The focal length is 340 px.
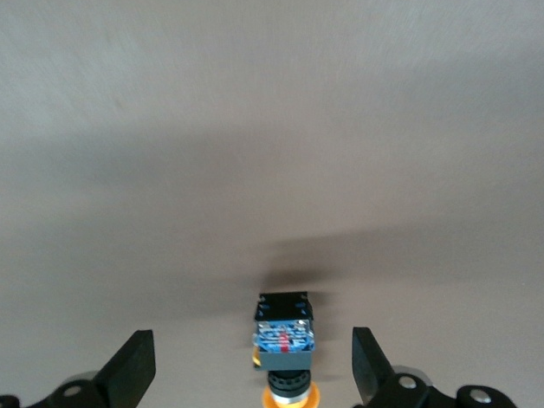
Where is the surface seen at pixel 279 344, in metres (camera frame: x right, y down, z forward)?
(0.004, 0.084, 0.200)

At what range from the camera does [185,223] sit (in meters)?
0.207

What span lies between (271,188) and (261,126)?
0.036 meters

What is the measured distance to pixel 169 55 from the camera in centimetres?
17.5

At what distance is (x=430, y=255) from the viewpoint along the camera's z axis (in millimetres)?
205

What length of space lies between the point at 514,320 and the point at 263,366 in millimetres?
168

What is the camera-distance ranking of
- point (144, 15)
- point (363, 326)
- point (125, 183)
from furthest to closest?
point (363, 326) > point (125, 183) > point (144, 15)

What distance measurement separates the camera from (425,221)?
19.7cm

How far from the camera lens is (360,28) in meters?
0.165

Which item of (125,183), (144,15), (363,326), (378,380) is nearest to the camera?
(378,380)

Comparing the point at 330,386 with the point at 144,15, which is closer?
the point at 144,15

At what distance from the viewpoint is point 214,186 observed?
7.79 inches

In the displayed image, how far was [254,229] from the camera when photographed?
206mm

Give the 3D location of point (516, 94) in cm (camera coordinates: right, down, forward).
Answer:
(12.6, -5.6, 17.1)

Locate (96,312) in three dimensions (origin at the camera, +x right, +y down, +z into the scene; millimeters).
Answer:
(-123, 76, 235)

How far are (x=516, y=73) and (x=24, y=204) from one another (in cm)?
28.9

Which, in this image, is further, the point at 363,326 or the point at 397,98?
the point at 363,326

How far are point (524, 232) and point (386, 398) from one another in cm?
16.0

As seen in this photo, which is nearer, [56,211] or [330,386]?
[56,211]

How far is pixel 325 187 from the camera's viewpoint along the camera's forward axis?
0.194 m

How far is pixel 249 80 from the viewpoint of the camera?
6.95 inches

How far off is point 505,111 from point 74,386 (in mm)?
224

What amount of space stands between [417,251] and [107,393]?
0.576 ft
